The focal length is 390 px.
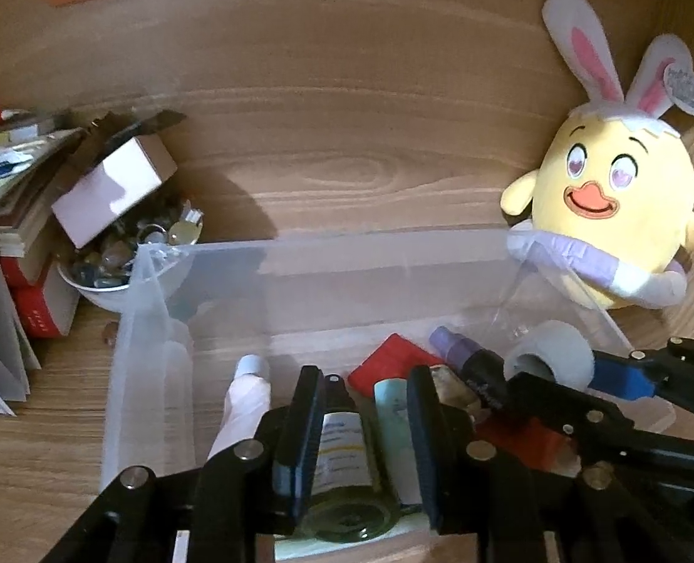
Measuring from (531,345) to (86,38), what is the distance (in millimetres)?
334

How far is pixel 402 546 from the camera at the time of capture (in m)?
0.158

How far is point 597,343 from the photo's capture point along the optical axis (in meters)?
0.195

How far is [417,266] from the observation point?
0.785 ft

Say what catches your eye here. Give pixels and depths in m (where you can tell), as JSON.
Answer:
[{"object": "spray bottle", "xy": [347, 464], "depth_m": 0.140}, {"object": "wooden desk", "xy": [24, 500]}]

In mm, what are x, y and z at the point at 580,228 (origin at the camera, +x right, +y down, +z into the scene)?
(179, -41, 255)

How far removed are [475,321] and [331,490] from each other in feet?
0.626

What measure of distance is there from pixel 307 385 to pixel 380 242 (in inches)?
4.85

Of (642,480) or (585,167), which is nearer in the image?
(642,480)

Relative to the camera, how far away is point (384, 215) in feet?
1.132

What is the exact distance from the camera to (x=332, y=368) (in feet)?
0.782

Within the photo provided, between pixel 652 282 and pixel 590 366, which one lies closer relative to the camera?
pixel 590 366

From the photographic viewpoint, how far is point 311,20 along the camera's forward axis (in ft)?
0.720

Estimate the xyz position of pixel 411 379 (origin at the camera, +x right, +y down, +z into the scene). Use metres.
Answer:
(0.020, 0.030, 0.114)

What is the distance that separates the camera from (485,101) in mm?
288

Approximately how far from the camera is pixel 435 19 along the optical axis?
0.765 ft

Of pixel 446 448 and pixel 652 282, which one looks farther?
pixel 652 282

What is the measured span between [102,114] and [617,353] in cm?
37.3
